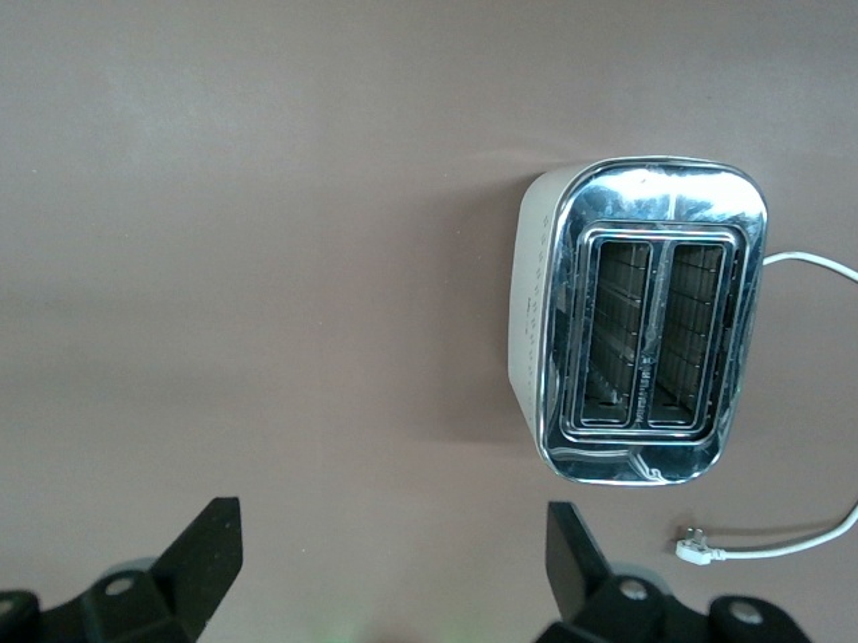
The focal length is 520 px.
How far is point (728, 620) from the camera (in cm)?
9.3
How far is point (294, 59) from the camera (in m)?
0.493
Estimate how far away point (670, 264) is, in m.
0.363
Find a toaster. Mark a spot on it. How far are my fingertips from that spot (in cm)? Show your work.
Where the fingertips would meet: pixel (398, 512), depth: about 16.4 cm
Toaster: pixel (644, 322), depth: about 38.2 cm
Ahead = object depth - fingertip depth = 38.2 - 16.4 = 21.8 cm
Right of the fingertips: about 16.7 cm
Down from the fingertips: about -6.1 cm
Distance = sqrt(ahead^2 + right^2 + down^2) = sqrt(21.8^2 + 16.7^2 + (-6.1)^2) = 28.1 cm
